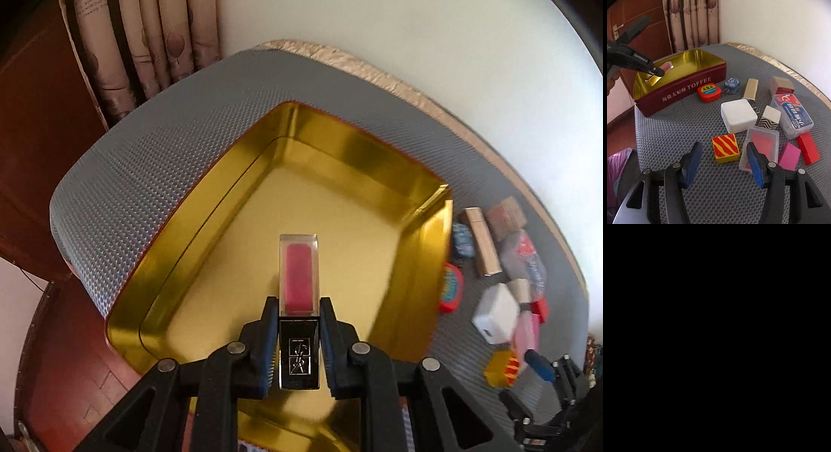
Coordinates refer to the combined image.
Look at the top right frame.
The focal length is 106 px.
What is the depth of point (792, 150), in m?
0.155
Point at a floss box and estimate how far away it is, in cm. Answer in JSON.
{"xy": [794, 115], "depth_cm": 17.4}
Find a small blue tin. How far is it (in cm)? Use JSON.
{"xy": [732, 85], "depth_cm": 24.5}
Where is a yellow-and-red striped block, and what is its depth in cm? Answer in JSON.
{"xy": [726, 148], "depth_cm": 14.5}
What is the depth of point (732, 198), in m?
0.124
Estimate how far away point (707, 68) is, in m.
0.232
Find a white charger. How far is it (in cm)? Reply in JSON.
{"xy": [739, 115], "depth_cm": 18.0}
